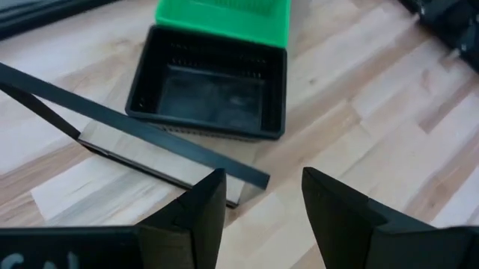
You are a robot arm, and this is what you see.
the black basket seen at <208, 87> breadth: 0.159 meters
depth to the black basket seen at <208, 87>: 0.314 meters
